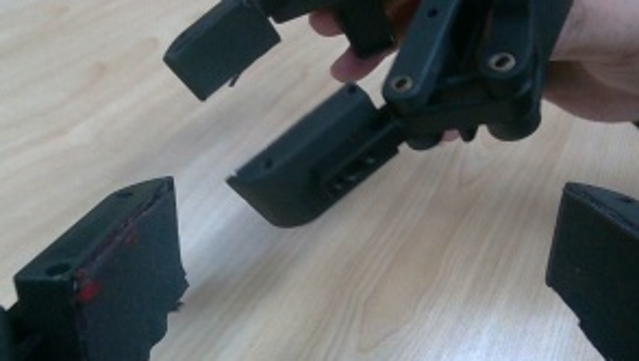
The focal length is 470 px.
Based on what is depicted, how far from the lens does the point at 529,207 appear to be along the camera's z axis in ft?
0.948

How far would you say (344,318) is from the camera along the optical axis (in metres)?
0.217

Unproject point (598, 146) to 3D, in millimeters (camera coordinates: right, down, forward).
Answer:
(205, -25, 344)

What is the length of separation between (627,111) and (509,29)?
108 mm

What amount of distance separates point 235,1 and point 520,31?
101mm

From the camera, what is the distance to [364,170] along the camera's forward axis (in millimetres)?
123

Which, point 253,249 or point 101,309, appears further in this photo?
point 253,249

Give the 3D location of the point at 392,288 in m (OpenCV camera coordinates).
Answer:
(0.036, 0.053, 0.233)

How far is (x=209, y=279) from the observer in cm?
21.7

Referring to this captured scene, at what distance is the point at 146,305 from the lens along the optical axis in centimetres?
8.3

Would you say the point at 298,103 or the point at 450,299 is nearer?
the point at 450,299

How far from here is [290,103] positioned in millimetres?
307

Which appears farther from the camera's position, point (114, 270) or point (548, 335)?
point (548, 335)

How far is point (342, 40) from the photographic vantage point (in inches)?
14.43

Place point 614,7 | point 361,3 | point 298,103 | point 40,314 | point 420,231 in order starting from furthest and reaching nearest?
point 298,103 → point 420,231 → point 361,3 → point 614,7 → point 40,314

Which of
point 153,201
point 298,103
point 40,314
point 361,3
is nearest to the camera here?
point 40,314

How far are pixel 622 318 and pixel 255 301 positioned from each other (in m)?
0.163

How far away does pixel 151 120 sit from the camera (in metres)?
0.274

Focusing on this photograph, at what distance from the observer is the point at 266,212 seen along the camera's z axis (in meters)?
0.127

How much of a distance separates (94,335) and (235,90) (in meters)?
0.252

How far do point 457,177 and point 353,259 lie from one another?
9.7cm

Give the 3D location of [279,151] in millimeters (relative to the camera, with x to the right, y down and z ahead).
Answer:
(-10, -7, 120)

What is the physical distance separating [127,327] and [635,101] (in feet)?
0.646
